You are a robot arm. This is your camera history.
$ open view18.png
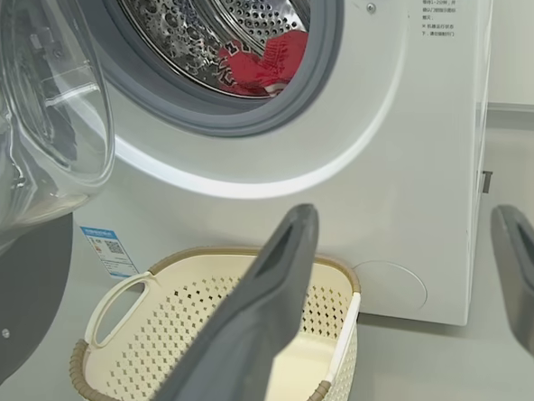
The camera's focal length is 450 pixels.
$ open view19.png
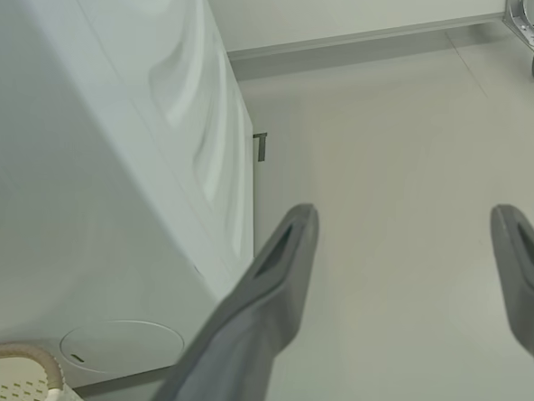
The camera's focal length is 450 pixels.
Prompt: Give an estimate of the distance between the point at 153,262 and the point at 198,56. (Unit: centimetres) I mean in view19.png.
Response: 26.0 cm

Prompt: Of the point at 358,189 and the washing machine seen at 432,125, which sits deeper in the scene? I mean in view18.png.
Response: The point at 358,189

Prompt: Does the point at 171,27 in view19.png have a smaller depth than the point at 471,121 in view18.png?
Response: No

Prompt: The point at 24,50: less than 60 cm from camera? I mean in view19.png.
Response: Yes

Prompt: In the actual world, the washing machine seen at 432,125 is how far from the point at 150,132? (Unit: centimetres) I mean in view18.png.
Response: 34.3 cm

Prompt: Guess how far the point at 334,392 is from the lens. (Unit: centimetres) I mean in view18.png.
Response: 43.8 cm

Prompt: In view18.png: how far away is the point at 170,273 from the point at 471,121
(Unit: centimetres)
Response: 41.9 cm

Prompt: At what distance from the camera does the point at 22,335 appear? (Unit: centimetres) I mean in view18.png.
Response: 35.7 cm

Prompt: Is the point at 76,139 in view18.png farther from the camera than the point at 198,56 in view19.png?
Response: No

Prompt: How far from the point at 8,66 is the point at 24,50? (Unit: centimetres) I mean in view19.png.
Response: 1.4 cm

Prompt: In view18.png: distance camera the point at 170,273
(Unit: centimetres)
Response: 61.8 cm

